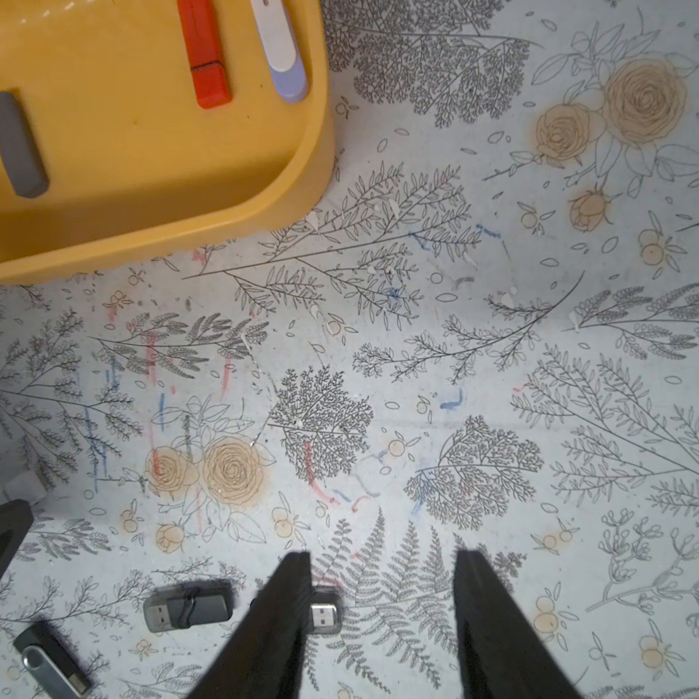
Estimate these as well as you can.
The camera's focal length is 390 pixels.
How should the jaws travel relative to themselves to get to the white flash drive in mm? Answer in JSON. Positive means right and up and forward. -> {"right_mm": -49, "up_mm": 116, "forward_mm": 179}
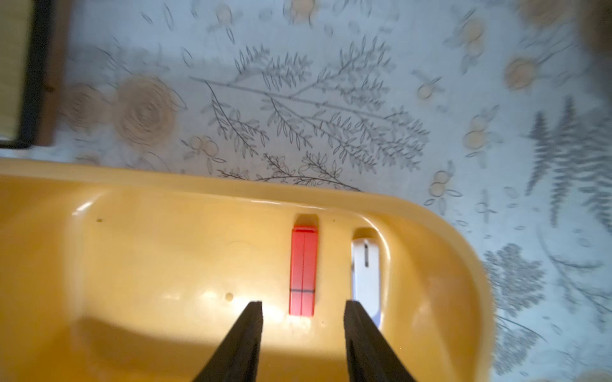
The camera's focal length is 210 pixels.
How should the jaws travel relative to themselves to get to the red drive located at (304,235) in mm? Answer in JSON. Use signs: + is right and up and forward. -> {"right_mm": 0, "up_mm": 4, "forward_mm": 47}
